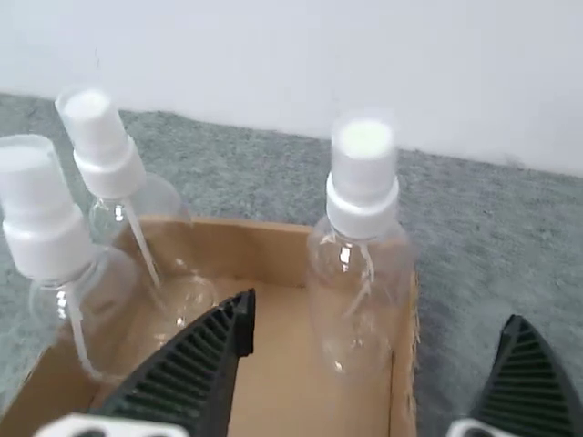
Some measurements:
Pixel x=113, y=279 is at a depth of 14.8 cm.
Pixel x=463, y=259 is at a depth of 25.9 cm.
Pixel x=46, y=284 is at a depth of 13.9 cm.
Pixel x=122, y=190 is at a depth of 15.9 cm.
Pixel x=289, y=222 is at a depth of 29.0 cm.
Pixel x=552, y=101 is at a depth of 27.3 cm.
Relative to the camera, pixel x=49, y=285 sits at a depth of 14.0 cm.
Measured point to point, pixel x=463, y=259 and pixel x=113, y=279 are 20.3 cm apart.
